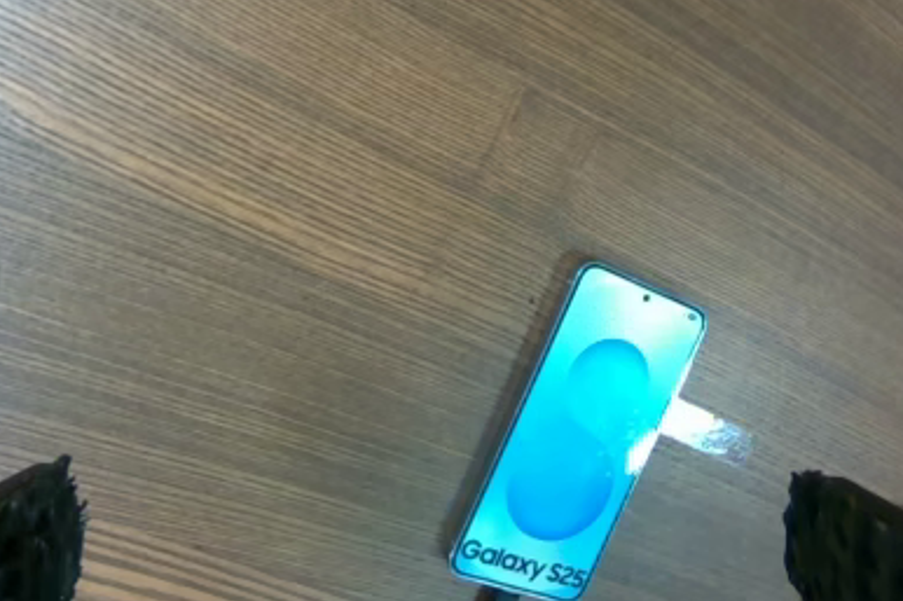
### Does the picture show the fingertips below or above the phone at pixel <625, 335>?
below

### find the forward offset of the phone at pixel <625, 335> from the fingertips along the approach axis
8.1 in

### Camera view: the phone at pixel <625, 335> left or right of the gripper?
right

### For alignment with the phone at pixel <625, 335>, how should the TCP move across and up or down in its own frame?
3.0 in to the right; 4.3 in down

